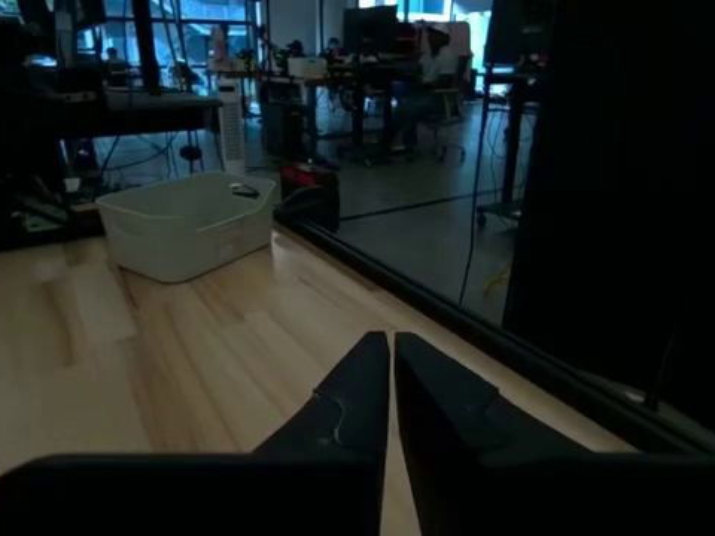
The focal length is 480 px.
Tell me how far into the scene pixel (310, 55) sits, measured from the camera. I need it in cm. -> 488.1
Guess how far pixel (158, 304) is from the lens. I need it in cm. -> 49.5
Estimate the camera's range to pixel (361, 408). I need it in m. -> 0.068
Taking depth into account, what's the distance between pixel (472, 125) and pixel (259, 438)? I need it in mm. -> 5067
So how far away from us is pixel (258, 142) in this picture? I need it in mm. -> 4788
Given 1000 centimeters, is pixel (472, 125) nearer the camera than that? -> Yes.
